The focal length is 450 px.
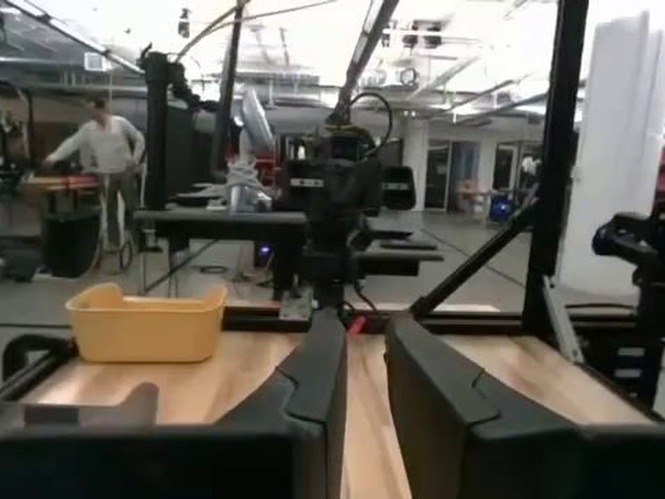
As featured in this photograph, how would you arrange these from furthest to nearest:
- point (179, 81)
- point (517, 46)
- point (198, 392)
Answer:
point (517, 46) → point (179, 81) → point (198, 392)

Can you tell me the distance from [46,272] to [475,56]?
505.0 centimetres

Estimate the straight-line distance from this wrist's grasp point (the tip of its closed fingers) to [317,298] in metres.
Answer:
0.655

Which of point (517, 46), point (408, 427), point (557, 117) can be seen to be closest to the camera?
point (408, 427)

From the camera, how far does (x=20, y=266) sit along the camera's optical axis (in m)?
4.199

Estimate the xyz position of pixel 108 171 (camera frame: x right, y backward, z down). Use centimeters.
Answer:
(-246.6, -489.5, -86.2)

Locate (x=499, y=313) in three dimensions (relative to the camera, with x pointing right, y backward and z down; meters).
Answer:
(0.306, -0.825, 0.118)

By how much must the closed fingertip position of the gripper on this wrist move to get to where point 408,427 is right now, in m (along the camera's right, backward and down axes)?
(0.006, 0.024, 0.014)

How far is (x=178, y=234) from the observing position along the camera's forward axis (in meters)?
1.122

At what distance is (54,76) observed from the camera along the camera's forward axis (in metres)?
4.838

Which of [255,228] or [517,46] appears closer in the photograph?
[255,228]

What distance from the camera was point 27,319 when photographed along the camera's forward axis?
318.6 cm

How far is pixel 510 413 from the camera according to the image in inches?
2.39

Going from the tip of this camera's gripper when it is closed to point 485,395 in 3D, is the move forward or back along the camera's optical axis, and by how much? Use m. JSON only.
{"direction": "back", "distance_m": 0.044}

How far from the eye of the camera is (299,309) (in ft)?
2.573

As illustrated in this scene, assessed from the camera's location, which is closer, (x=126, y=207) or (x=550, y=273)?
(x=550, y=273)

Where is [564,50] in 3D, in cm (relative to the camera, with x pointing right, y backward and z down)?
(36.1, -70.1, -30.9)

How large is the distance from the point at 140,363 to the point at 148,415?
0.873ft

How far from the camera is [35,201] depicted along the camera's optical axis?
15.778ft

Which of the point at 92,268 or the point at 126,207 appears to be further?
the point at 126,207

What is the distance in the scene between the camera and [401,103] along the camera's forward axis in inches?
208.19

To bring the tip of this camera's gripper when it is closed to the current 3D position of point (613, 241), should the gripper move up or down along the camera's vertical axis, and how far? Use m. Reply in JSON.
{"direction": "up", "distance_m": 0.034}

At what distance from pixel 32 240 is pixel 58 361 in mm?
5086

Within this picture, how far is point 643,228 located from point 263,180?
838mm

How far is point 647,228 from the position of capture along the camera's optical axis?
796 millimetres

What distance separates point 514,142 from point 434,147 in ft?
3.002

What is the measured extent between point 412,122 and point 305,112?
50.16 inches
